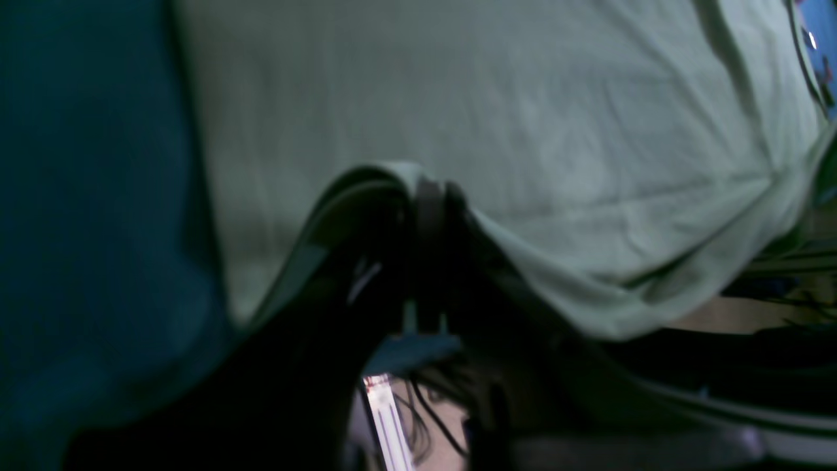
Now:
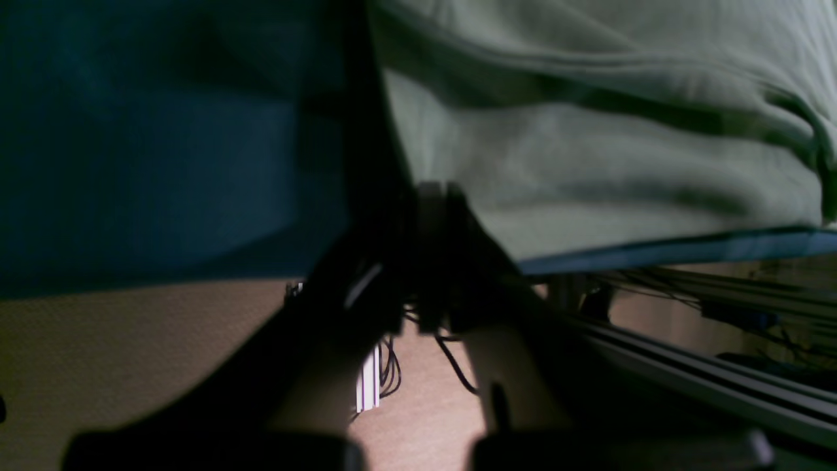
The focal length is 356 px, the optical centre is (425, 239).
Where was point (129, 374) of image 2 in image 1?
out of view
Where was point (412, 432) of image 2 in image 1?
out of view
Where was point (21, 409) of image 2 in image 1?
out of view
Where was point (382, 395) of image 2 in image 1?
[414, 461]
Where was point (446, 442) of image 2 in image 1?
out of view
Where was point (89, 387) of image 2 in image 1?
out of view
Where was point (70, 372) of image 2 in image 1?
out of view
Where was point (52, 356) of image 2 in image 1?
out of view
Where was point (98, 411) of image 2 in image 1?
out of view
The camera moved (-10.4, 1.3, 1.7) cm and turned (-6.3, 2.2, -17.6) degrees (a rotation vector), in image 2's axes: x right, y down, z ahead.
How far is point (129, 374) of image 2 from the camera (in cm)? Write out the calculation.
Match in image 1: out of view, so can't triangulate
Depth by eye ~ 67.4 cm
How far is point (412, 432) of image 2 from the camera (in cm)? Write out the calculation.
Match in image 1: out of view, so can't triangulate
Depth by eye ~ 98.1 cm
